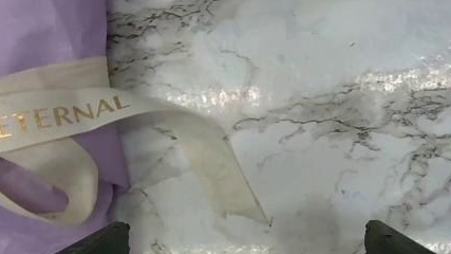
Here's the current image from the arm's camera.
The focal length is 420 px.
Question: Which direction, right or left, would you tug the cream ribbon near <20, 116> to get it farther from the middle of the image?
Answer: left

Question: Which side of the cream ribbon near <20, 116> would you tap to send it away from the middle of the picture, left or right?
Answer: right

